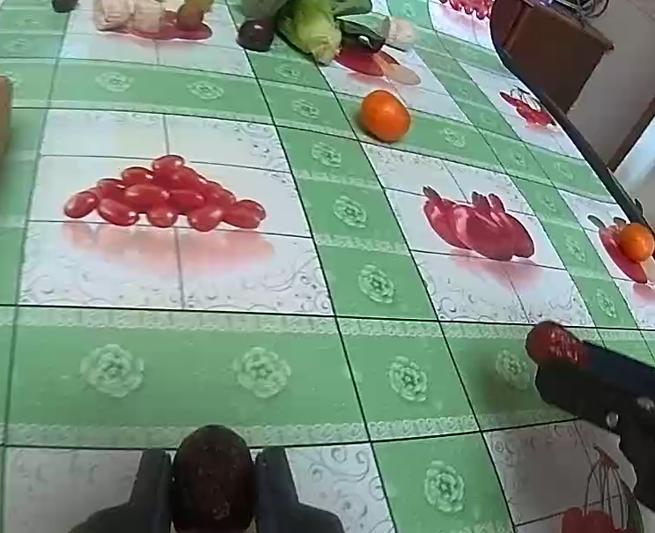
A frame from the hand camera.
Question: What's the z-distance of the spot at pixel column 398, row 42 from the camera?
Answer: about 493 mm

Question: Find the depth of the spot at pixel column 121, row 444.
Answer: about 166 mm

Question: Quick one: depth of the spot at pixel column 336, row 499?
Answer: about 182 mm

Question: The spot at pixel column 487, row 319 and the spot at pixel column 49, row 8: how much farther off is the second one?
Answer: about 74 mm

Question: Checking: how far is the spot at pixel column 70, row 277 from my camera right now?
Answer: about 202 mm

